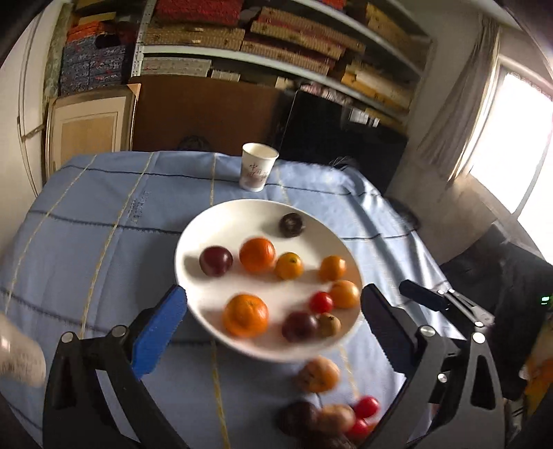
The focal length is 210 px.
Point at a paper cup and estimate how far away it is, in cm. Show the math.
Location: (258, 156)
Edge pixels: (241, 166), (271, 169)
Apparent span = sqrt((271 - 241)^2 + (169 - 166)^2) = 30 px
Actual span: about 5.9 cm
Depth = focal length * actual span / apparent span = 210 * 5.9 / 30 = 41.3 cm
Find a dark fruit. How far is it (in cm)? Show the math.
Location: (216, 259)
Edge pixels: (199, 261), (232, 261)
Apparent span = 232 - 199 = 33 px
Actual span: about 4.0 cm
Depth = focal length * actual span / apparent span = 210 * 4.0 / 33 = 25.5 cm
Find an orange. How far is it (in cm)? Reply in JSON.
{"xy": [244, 314], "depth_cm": 18.8}
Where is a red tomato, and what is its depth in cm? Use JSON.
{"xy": [321, 303], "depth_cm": 24.0}
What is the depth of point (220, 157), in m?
0.497
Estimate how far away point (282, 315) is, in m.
0.243
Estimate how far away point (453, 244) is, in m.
1.070
